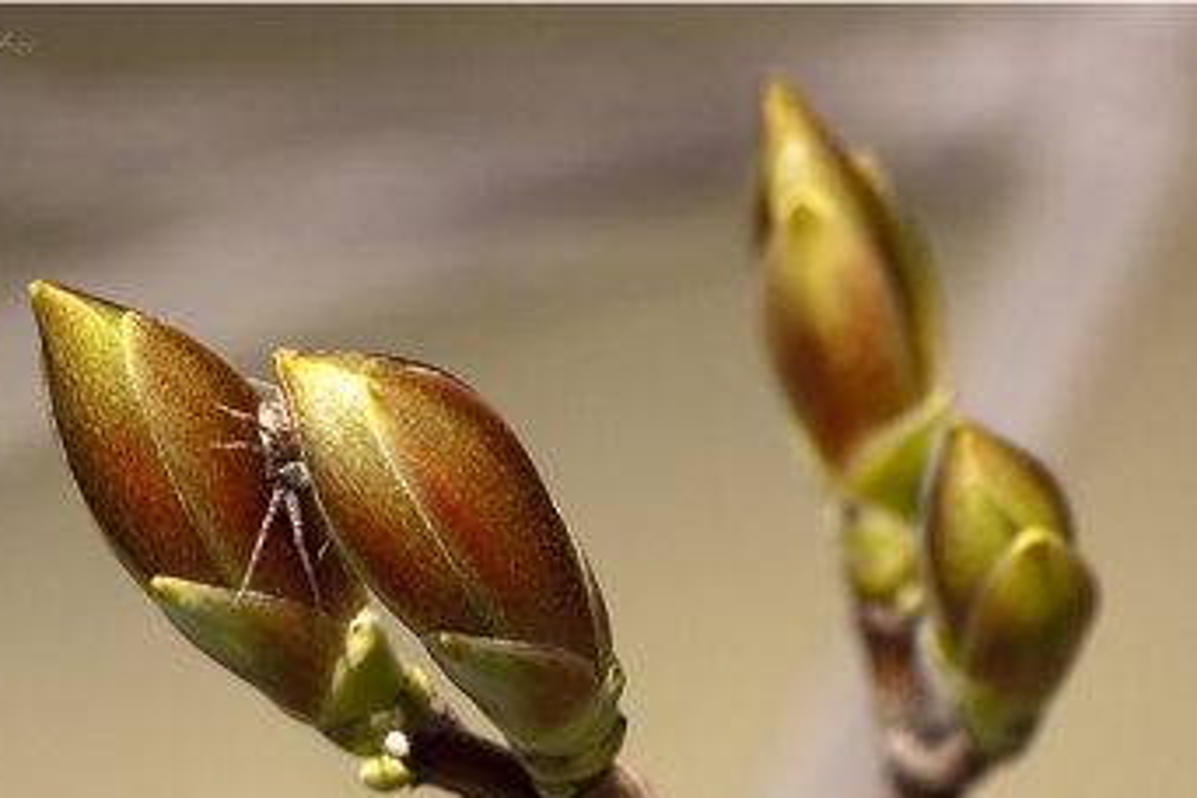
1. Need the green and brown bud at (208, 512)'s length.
Roughly 0.015 metres.
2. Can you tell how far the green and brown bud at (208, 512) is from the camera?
Roughly 0.092 metres.
